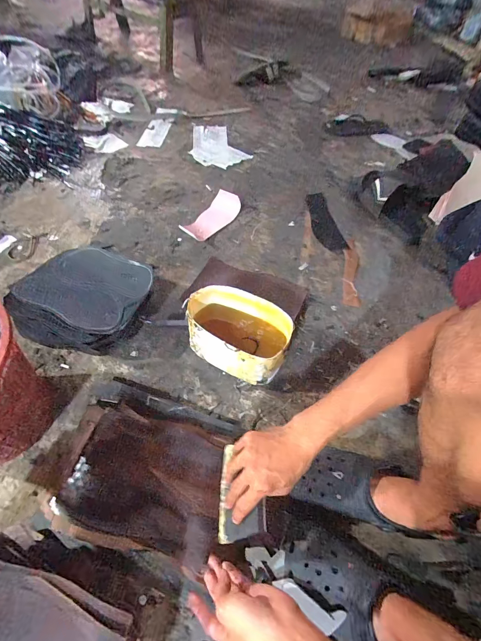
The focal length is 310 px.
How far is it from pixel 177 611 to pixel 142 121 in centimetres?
137.9

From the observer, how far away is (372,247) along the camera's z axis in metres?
0.872

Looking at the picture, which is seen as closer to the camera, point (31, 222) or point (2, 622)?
point (2, 622)

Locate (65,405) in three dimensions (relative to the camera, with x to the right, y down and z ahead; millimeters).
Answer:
(-350, 170, 593)

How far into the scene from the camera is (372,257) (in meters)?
0.851

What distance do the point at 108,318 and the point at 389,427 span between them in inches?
23.22

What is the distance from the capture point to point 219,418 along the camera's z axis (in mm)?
586

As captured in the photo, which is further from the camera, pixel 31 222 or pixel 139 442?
pixel 31 222

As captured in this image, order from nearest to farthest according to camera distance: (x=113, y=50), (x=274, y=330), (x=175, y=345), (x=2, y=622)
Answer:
(x=2, y=622) → (x=274, y=330) → (x=175, y=345) → (x=113, y=50)

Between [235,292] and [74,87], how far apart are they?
112.9 centimetres

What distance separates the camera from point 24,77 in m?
1.116

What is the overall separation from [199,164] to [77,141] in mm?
414

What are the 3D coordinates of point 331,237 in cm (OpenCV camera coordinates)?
(24.7, -22.2, 87.6)

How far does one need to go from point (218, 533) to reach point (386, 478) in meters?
0.272

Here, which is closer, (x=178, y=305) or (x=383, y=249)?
(x=178, y=305)

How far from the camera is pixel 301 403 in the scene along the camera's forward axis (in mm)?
621

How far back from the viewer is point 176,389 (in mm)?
622

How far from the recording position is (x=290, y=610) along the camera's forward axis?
0.316 meters

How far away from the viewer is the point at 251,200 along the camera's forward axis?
38.09 inches

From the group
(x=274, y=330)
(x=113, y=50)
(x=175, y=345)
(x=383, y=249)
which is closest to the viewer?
(x=274, y=330)

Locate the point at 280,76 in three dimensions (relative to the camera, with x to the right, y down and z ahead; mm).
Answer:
(187, -1162, 1592)

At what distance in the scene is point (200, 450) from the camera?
517 mm

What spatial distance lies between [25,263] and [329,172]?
951mm
